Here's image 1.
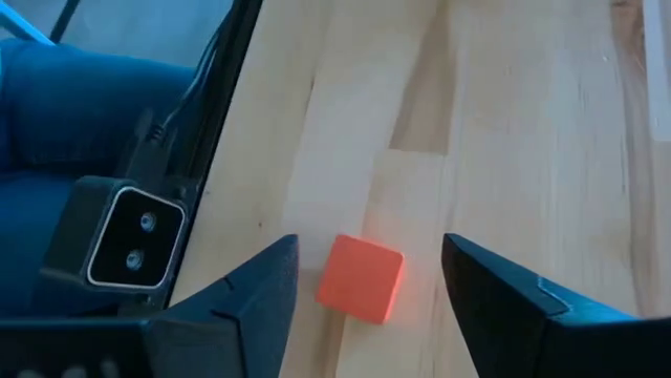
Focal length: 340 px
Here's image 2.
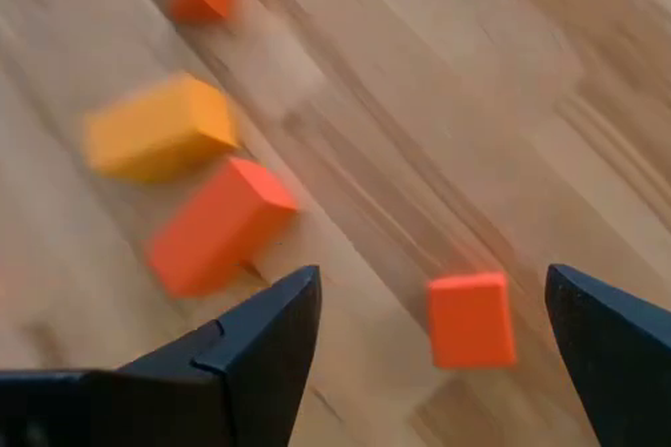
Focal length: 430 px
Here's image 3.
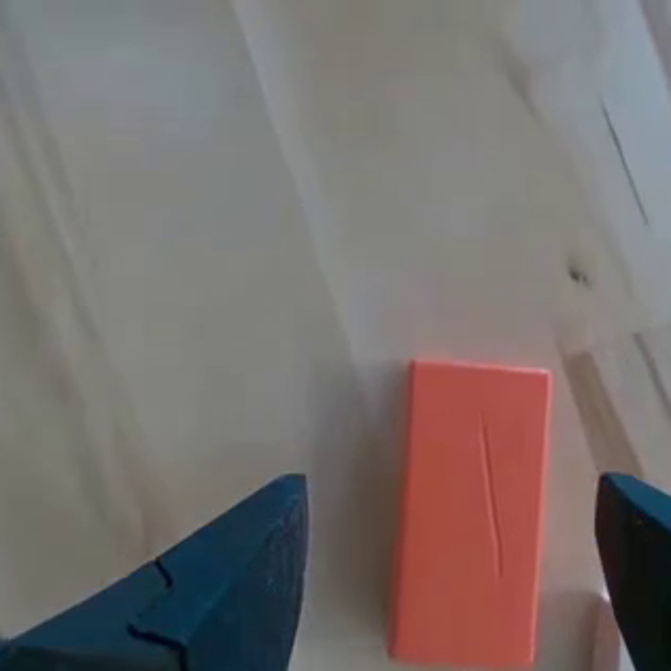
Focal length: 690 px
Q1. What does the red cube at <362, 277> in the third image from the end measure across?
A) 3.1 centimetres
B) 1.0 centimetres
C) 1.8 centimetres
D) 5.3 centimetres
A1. A

